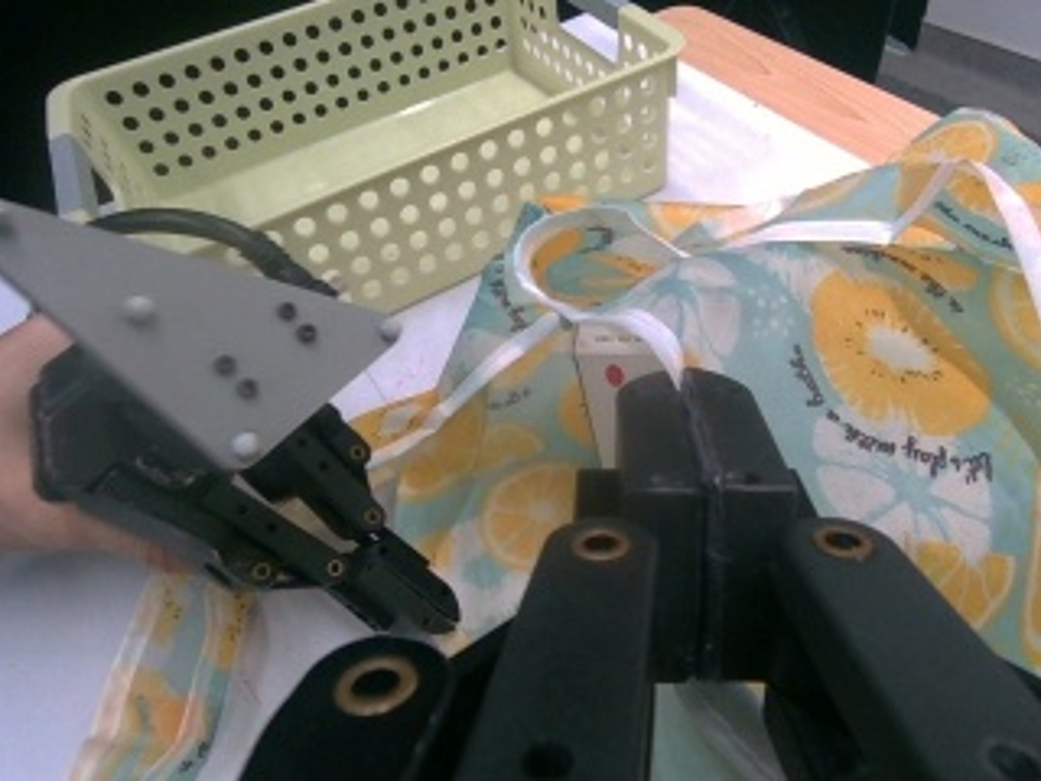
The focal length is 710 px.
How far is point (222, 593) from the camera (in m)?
0.262
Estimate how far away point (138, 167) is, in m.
0.437
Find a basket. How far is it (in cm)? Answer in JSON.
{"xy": [359, 122], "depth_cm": 48.7}
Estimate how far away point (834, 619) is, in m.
0.061
